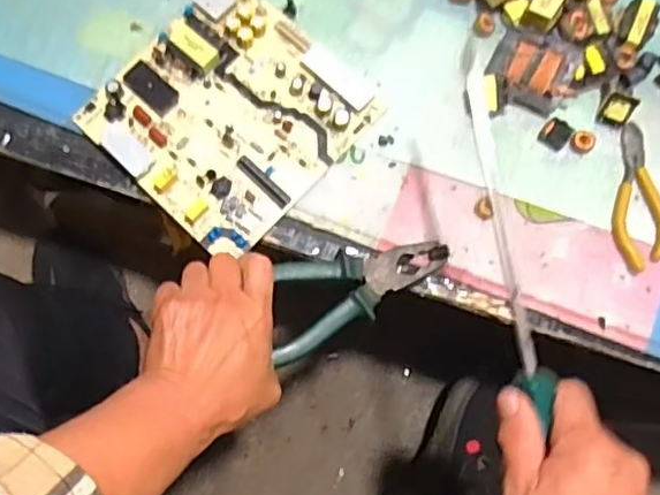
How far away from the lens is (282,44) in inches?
21.11

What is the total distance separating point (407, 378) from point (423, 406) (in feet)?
0.121

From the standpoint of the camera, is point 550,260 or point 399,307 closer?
point 550,260

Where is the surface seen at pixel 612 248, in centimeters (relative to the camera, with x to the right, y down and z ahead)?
(20.9, 0.0, 51.8)

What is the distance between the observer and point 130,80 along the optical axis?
518 mm

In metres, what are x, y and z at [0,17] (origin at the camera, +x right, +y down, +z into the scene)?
(-0.281, -0.196, 0.534)

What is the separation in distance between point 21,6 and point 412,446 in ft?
1.987

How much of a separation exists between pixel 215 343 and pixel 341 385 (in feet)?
1.203

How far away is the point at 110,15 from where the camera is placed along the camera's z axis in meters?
0.541

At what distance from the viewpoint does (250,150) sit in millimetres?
518

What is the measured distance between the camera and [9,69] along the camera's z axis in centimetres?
52.4

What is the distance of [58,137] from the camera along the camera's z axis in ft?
1.702

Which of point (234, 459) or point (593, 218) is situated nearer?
point (593, 218)

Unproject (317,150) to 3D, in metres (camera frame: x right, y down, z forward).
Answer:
(-0.011, -0.077, 0.522)

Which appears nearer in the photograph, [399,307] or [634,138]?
[634,138]

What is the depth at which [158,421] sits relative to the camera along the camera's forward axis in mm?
373

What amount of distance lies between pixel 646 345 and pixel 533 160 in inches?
6.29

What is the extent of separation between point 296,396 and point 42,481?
0.484 metres

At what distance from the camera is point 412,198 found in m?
0.523

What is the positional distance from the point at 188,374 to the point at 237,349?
37 millimetres

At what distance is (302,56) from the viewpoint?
1.755ft
